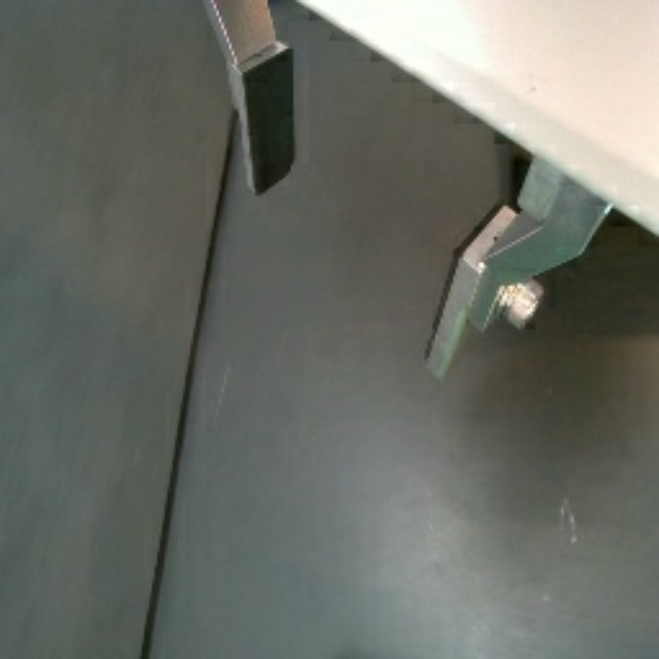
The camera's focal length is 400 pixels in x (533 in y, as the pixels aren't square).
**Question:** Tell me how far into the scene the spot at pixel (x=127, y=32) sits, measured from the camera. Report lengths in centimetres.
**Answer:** 30.6 centimetres.

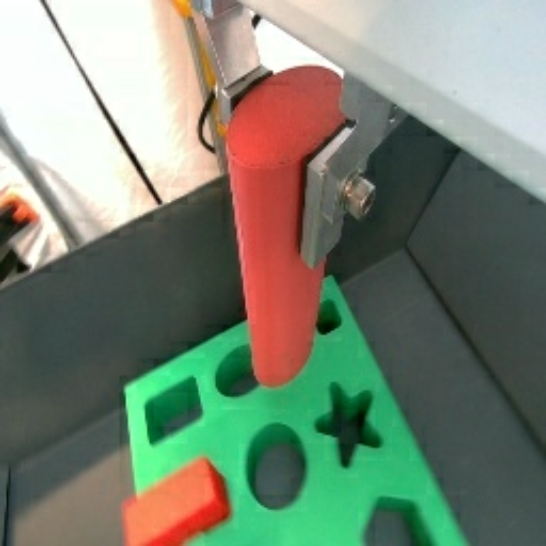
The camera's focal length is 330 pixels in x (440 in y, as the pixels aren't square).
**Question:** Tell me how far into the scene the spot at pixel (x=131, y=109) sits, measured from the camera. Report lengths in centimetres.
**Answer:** 33.1 centimetres.

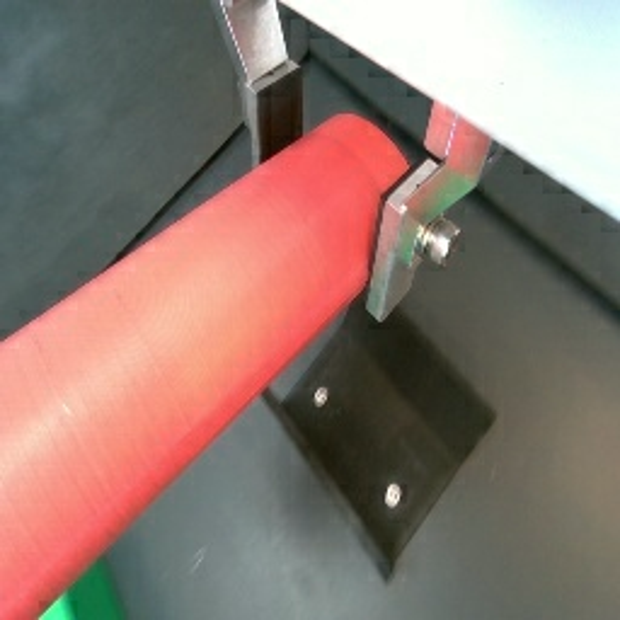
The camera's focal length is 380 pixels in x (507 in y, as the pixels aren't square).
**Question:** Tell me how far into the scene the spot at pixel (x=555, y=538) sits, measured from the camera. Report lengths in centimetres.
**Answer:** 25.1 centimetres.

